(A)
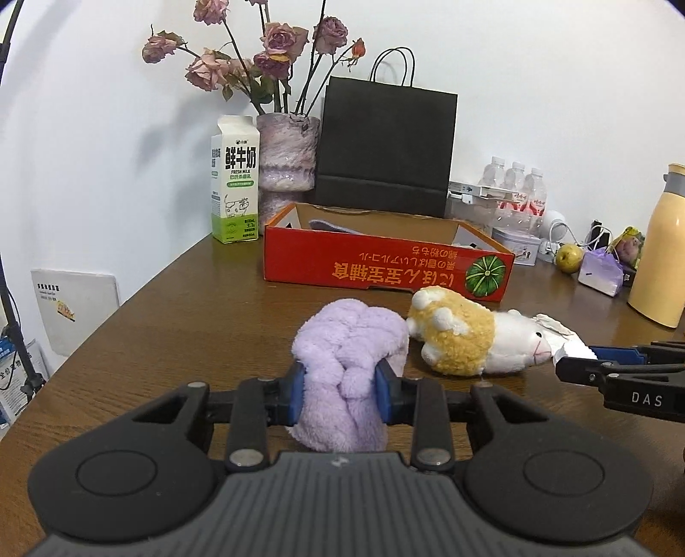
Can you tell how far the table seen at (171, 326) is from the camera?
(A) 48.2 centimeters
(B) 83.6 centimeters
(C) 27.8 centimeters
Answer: (C) 27.8 centimeters
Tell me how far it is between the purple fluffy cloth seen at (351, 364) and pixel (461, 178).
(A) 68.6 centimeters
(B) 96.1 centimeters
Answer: (A) 68.6 centimeters
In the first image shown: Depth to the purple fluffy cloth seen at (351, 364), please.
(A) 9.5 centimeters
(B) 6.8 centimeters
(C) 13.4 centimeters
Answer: (C) 13.4 centimeters
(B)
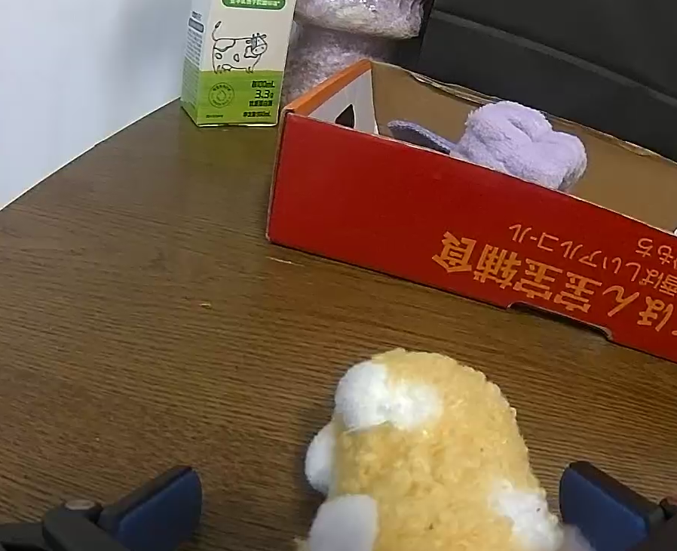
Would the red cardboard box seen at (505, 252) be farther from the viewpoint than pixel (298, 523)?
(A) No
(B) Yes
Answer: (B) Yes
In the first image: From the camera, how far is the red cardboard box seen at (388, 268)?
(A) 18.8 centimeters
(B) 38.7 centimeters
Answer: (B) 38.7 centimeters
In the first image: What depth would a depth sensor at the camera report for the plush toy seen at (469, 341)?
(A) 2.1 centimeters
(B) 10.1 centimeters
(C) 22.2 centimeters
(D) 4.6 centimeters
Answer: (C) 22.2 centimeters
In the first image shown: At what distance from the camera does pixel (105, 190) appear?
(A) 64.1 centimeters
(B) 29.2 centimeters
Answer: (A) 64.1 centimeters
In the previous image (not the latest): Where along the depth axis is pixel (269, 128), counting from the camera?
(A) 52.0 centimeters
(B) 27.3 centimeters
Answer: (A) 52.0 centimeters
